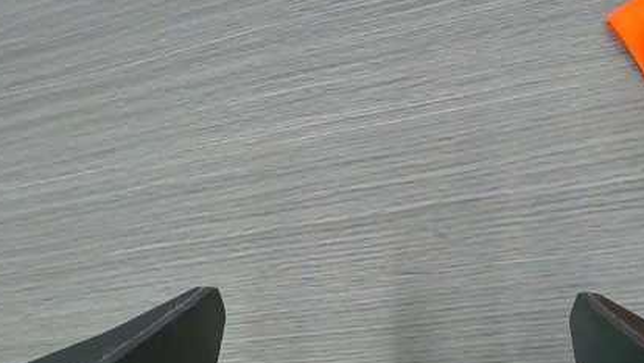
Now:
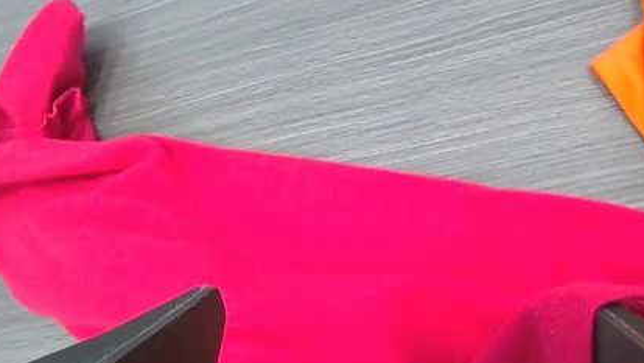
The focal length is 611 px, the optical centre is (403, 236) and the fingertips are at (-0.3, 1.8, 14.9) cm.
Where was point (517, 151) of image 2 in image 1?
[525, 113]
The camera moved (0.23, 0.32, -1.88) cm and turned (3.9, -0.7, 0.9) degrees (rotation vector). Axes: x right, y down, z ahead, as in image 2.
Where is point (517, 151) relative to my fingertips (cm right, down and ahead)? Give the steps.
Match in image 1: (525, 113)
Lens distortion: small
Without the rotation = (525, 113) rotated by (-3.9, 0.7, -0.9) degrees = (530, 154)
Disparity in x = 530 - 517 = 13 px
Pixels from centre = 530 - 403 = 127 px
Depth = (focal length * move right - pixels from centre * move ahead) / disparity = (611 * 0.23 - 127 * (-1.88)) / 13 = (140.53 - (-238.76)) / 13 = 379.29 / 13 = 29.2 cm
Right of the camera = (x - centre x) * depth / focal length = (517 - 403) * 29.2 / 611 = 5.4 cm
Down from the camera = (y - centre y) * depth / focal length = (151 - 236) * 29.2 / 611 = -4.1 cm
From the fingertips = (right, down, depth) - fingertips = (5.4, -4.1, 29.2) - (-0.3, 1.8, 14.9) = (5.7, -5.9, 14.3) cm
Between the fingers? no
